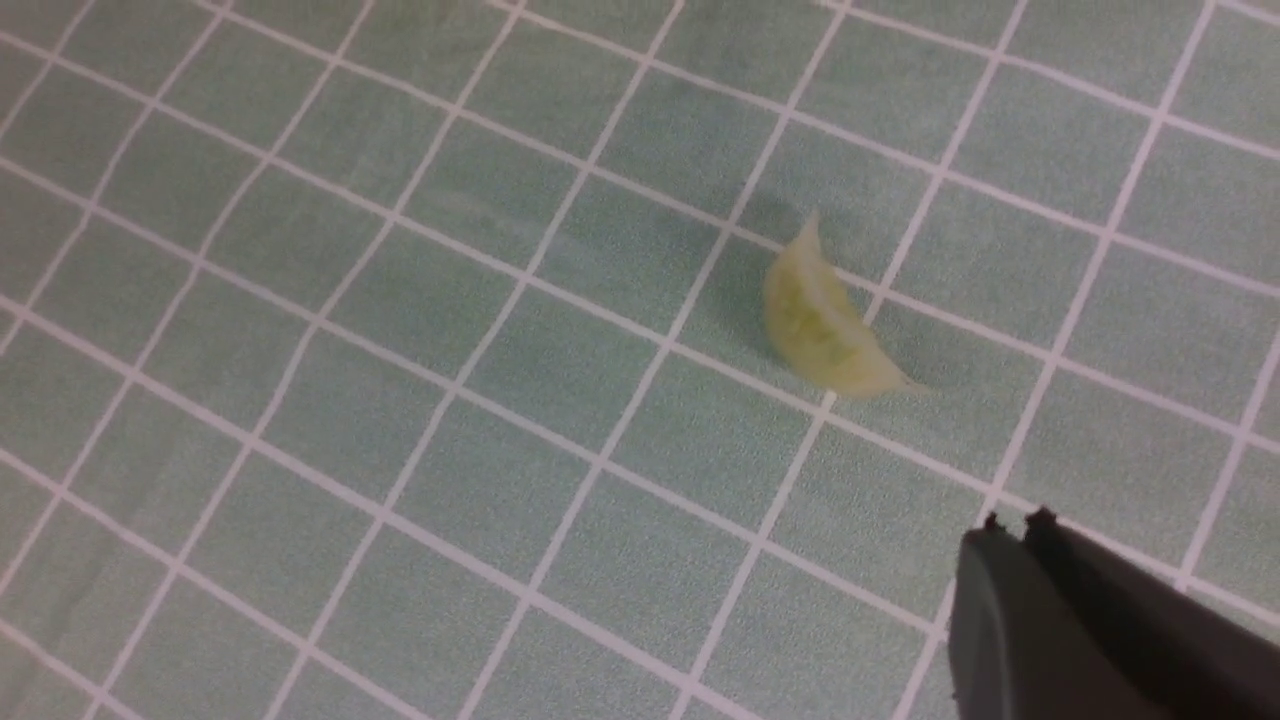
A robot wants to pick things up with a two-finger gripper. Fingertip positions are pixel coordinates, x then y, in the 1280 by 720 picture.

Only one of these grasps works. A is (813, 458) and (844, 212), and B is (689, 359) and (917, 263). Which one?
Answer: B

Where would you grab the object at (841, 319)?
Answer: [[728, 344], [880, 289]]

